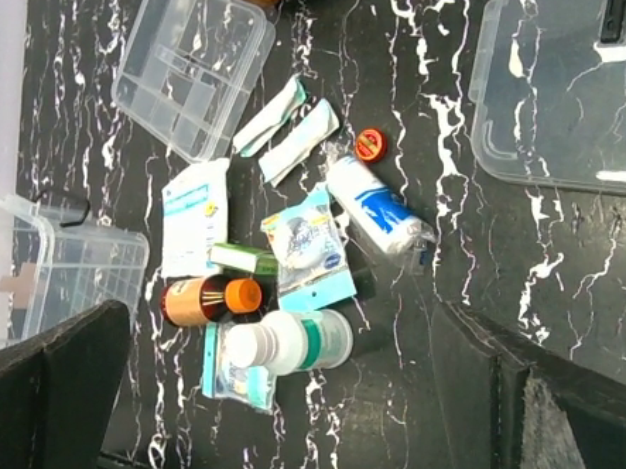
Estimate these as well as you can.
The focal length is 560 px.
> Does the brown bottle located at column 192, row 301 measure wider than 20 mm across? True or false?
true
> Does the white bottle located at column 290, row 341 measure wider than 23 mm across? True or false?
true
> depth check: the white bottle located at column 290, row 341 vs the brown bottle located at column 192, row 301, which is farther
the brown bottle
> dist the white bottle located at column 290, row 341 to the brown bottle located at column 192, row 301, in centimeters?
about 14 cm
